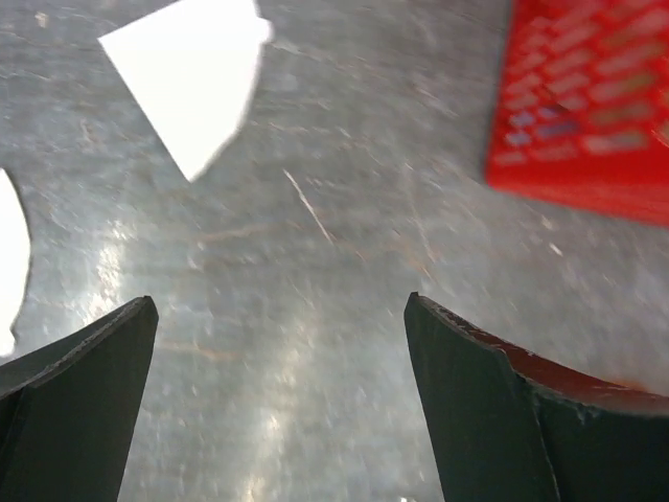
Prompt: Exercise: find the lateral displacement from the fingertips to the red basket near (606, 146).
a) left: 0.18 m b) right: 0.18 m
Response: b) right: 0.18 m

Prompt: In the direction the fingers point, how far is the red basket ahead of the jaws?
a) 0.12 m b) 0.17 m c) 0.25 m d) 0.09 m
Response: a) 0.12 m

